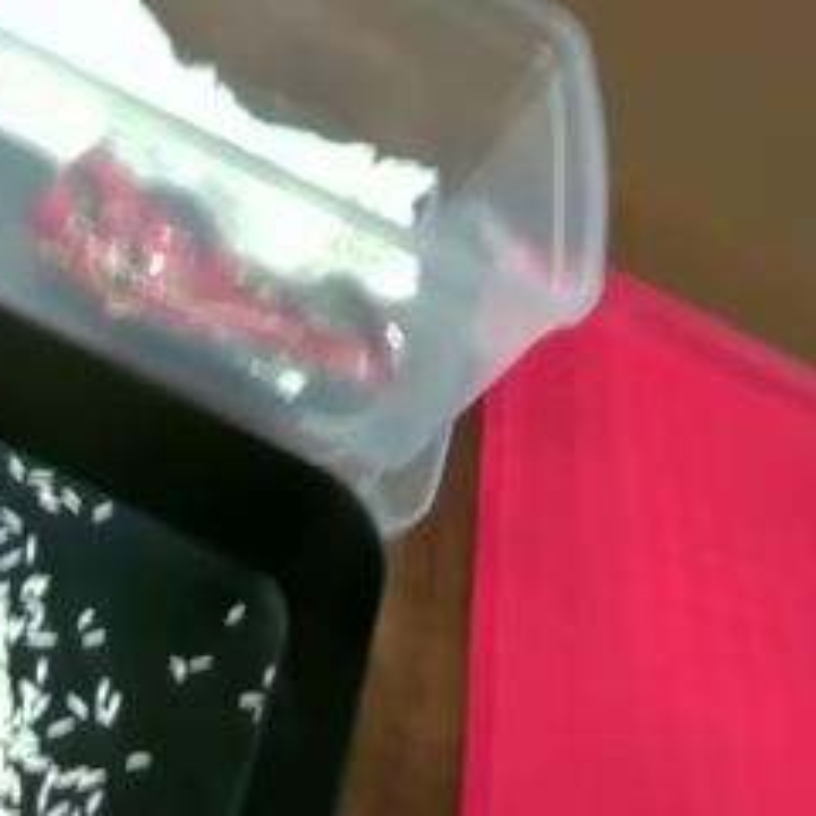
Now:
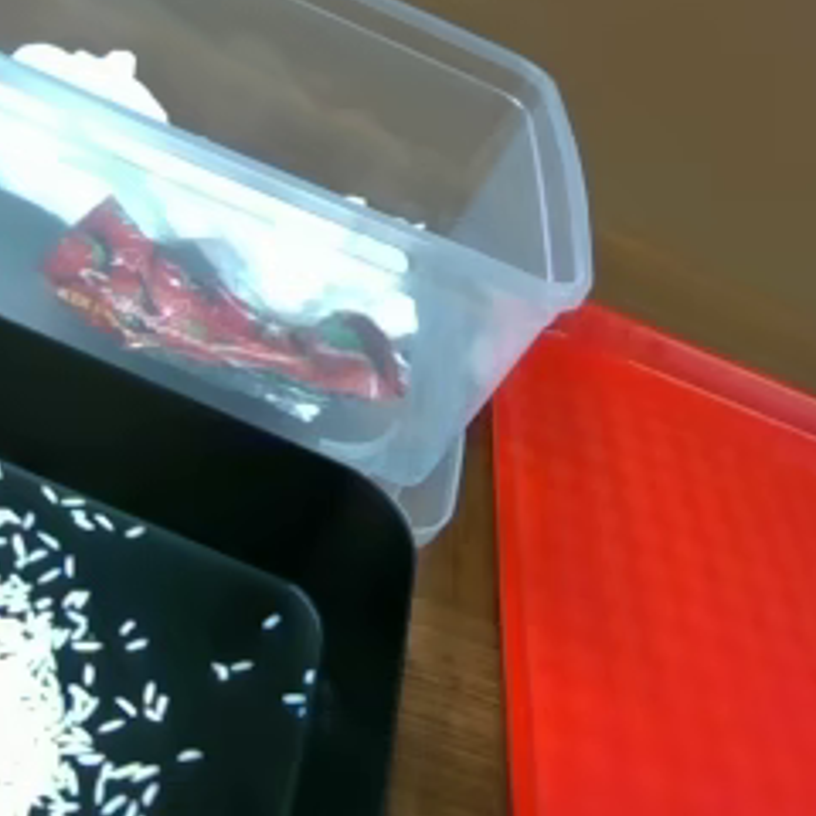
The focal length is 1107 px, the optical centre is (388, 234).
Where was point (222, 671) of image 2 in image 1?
[180, 668]
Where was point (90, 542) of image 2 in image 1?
[54, 524]
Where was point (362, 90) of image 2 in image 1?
[382, 26]
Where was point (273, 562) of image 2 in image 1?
[242, 549]
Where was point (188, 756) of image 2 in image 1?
[137, 761]
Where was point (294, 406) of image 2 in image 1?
[279, 378]
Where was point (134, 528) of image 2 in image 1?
[101, 506]
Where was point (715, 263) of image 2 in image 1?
[737, 216]
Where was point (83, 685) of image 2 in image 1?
[35, 681]
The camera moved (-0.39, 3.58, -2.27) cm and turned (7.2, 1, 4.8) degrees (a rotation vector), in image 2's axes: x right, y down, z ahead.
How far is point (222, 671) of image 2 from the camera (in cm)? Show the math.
Match in image 1: (180, 668)
Lens distortion: small
Without the rotation = (180, 668) rotated by (-7.2, -1, -4.8) degrees = (192, 858)
Parallax in y = 858 − 671 = 187 px
Pixels from centre = 858 − 234 = 624 px
Depth = (focal length × move down − pixels from centre × move ahead) / parallax = (1107 × 3.58 − 624 × (-2.27)) / 187 = (3963.06 − (-1416.48)) / 187 = 5379.54 / 187 = 28.8 cm
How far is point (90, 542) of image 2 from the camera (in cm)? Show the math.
Match in image 1: (54, 524)
Lens distortion: small
Without the rotation = (54, 524) rotated by (-7.2, -1, -4.8) degrees = (50, 710)
Parallax in y = 710 − 542 = 168 px
Pixels from centre = 710 − 234 = 476 px
Depth = (focal length × move down − pixels from centre × move ahead) / parallax = (1107 × 3.58 − 476 × (-2.27)) / 168 = (3963.06 − (-1080.52)) / 168 = 5043.58 / 168 = 30.0 cm
